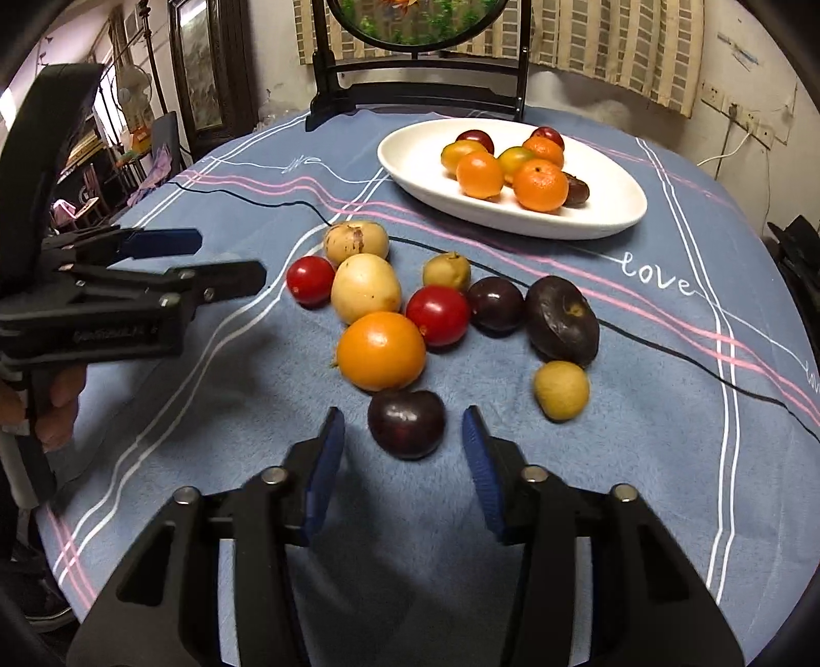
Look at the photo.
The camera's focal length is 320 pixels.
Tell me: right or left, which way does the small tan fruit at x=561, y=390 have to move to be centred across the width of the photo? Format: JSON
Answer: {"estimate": "left"}
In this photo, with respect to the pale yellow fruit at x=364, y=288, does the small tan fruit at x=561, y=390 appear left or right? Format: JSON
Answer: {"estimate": "right"}
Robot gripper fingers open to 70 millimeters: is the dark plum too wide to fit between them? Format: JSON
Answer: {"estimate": false}
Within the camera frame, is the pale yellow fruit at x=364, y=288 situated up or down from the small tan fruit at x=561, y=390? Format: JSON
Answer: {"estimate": "up"}
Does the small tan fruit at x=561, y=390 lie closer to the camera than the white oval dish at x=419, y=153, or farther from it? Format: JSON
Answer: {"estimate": "closer"}
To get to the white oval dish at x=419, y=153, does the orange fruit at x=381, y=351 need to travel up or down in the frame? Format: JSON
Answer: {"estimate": "up"}
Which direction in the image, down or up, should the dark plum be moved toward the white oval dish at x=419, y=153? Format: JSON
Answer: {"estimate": "up"}
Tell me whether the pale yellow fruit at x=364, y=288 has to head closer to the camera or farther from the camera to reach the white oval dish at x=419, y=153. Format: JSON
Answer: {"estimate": "farther"}
